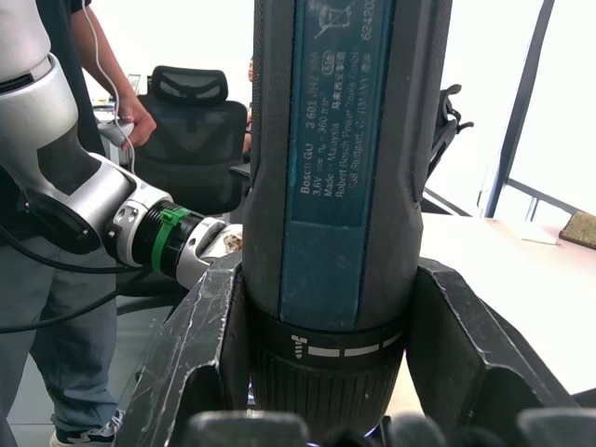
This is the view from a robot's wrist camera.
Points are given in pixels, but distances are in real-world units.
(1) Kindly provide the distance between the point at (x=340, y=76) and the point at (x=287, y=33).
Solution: 0.011 meters
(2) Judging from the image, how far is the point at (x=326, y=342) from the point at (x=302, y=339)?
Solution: 0.005 meters
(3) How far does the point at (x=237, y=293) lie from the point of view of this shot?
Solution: 0.073 meters
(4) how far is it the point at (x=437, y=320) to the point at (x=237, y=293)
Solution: 0.039 meters
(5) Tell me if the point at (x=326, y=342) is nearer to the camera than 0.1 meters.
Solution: yep
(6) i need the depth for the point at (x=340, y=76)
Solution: 0.059 meters
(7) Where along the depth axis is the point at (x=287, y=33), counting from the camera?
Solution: 0.059 meters
